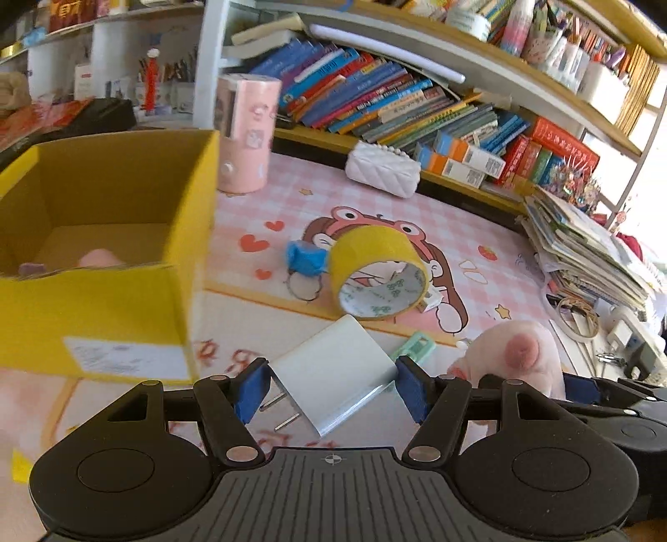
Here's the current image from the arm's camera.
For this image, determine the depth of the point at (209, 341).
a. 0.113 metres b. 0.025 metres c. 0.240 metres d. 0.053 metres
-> c
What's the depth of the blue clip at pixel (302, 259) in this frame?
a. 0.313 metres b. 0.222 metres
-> a
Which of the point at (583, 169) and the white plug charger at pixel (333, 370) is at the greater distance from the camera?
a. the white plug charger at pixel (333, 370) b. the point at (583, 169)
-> b
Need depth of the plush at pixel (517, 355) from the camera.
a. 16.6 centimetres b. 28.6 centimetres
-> a
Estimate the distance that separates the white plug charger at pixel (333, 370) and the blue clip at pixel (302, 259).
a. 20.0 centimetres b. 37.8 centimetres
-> a
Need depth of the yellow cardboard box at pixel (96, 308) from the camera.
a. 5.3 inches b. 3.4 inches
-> a
